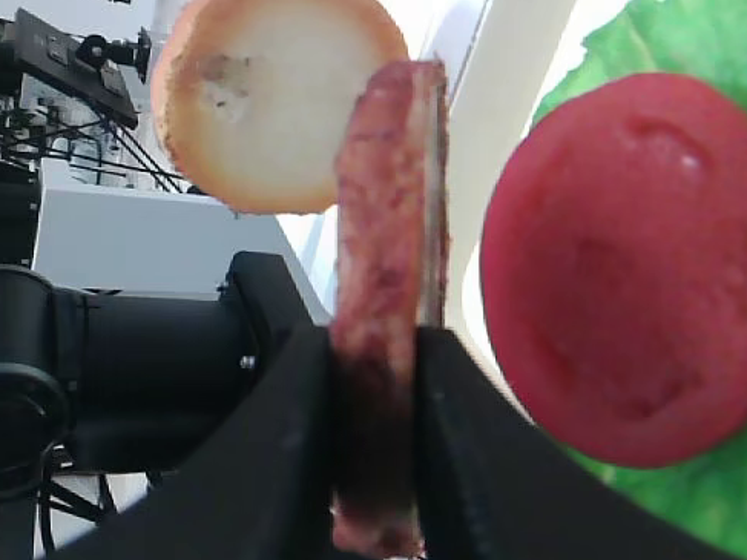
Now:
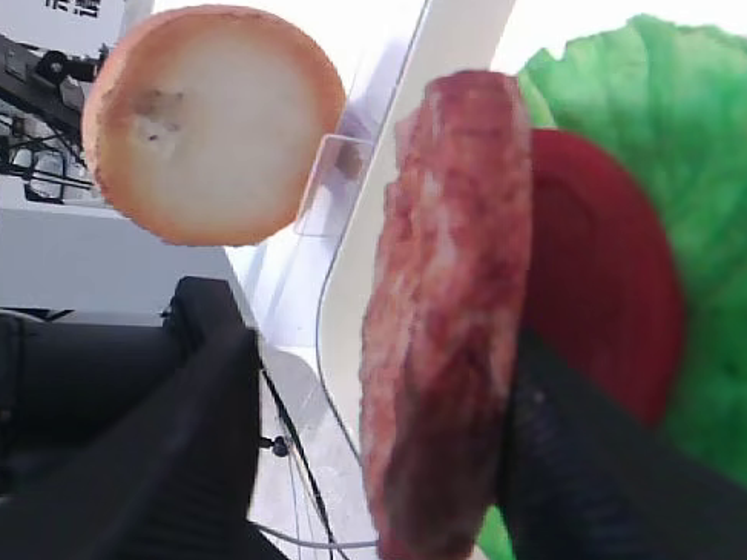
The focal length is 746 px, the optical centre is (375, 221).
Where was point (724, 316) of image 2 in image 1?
out of view
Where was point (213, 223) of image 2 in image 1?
[280, 191]
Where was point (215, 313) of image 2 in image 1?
[273, 288]
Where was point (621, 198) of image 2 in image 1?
[743, 140]
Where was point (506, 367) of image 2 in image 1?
on the gripper
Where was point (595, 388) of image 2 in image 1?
on the gripper
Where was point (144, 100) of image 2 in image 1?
[212, 65]
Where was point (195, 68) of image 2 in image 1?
[263, 32]
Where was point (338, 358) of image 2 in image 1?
hidden
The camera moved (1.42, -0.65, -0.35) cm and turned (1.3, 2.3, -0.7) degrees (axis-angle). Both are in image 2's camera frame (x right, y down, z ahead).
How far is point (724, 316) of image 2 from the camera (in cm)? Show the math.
Match in image 1: out of view, so can't triangulate
Estimated depth ≈ 13.2 cm
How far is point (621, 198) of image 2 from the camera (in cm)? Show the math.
Match in image 1: (743, 140)
Lens distortion: small
Without the rotation = (743, 140) rotated by (-1.3, -2.3, 0.7) degrees = (707, 163)
Disparity in x = 707 − 621 = 86 px
Pixels from centre = 707 − 375 = 332 px
Depth = (focal length × move right − pixels from centre × move ahead) / disparity = (746 × 1.42 − 332 × (-0.35)) / 86 = (1059.32 − (-116.2)) / 86 = 1175.52 / 86 = 13.7 cm
